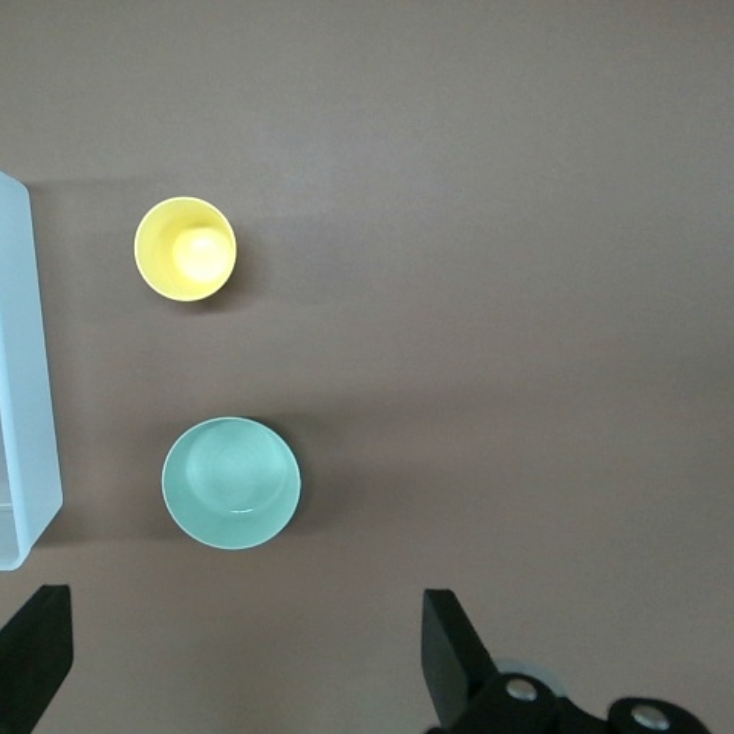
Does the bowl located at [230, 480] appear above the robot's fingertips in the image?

Yes.

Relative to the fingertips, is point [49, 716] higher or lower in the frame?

Point [49, 716] is lower in the frame.

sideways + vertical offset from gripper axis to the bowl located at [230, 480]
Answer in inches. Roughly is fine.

The sideways and vertical offset from the gripper's axis to the bowl located at [230, 480] is 2 inches left and 3 inches down.

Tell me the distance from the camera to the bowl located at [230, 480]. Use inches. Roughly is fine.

The distance from the camera to the bowl located at [230, 480] is 22 inches.

